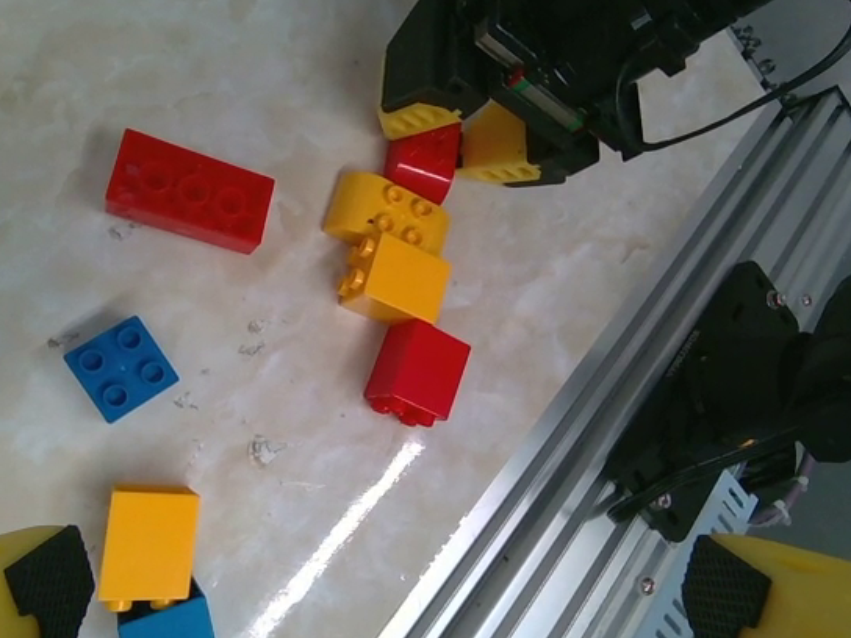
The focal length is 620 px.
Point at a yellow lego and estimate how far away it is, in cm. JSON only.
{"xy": [150, 544], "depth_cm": 22.5}
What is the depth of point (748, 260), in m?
0.43
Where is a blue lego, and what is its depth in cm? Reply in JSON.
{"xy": [122, 369], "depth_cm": 24.0}
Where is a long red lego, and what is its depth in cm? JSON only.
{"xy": [190, 191], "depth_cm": 25.6}
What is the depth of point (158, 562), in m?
0.23
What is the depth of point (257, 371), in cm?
28.2
